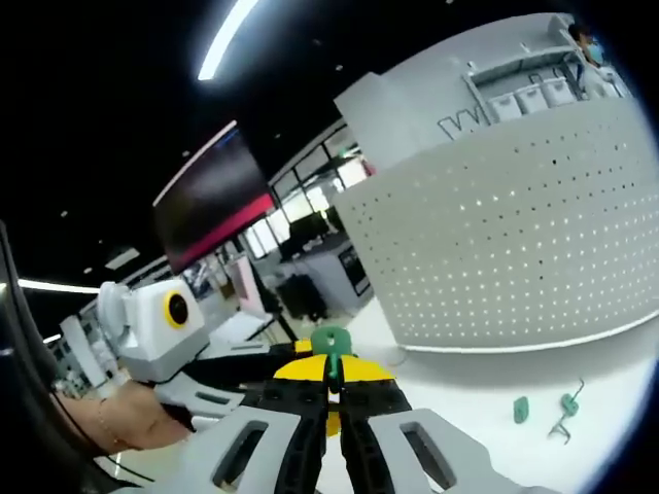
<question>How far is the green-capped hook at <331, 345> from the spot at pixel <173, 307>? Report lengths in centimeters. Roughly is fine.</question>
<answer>11</answer>
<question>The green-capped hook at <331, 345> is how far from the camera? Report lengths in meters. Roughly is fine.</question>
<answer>0.12</answer>
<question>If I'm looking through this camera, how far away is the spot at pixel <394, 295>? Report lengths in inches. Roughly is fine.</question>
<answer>16</answer>
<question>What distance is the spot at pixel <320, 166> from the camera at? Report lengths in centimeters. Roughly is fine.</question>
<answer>412</answer>
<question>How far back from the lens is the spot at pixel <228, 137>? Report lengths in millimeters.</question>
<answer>572</answer>
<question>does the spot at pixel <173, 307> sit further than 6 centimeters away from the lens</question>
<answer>Yes.</answer>
